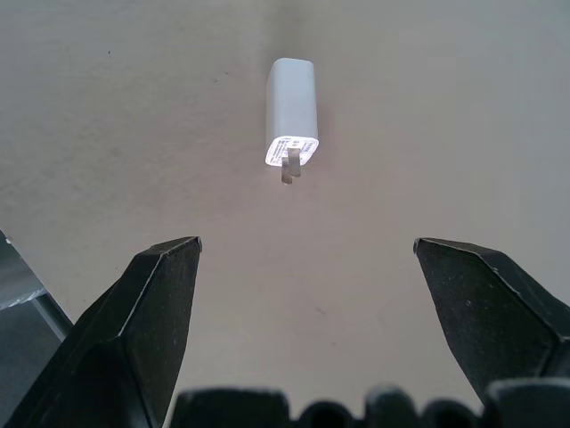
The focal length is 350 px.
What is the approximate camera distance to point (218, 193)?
7.77 inches

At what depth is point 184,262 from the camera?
91mm

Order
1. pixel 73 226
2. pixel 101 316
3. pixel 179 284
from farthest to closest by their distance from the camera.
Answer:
pixel 73 226 → pixel 179 284 → pixel 101 316

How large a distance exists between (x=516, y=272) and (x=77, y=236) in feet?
0.600

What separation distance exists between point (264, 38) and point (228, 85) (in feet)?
0.140

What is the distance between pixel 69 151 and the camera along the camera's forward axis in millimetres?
183

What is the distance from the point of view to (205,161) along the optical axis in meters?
0.200

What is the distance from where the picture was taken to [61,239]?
0.567 feet

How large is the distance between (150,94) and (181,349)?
162mm

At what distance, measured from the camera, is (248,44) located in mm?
222

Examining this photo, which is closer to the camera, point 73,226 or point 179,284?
point 179,284

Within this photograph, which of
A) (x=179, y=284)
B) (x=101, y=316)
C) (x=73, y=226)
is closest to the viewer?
(x=101, y=316)

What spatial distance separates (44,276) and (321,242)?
0.142 meters

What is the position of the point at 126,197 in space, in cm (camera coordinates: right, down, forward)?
(-8.1, -0.8, 18.5)

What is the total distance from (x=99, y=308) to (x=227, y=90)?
176mm

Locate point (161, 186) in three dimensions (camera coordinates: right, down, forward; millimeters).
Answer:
(-65, -15, 191)

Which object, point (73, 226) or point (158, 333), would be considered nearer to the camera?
point (158, 333)

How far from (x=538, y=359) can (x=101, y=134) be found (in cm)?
20.3

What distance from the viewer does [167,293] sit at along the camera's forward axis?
0.076 meters

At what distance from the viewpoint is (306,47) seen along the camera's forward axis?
0.759 feet

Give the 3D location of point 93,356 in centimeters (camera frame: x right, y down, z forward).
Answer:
(-3.0, 2.3, 5.6)

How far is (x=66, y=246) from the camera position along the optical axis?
17.3cm
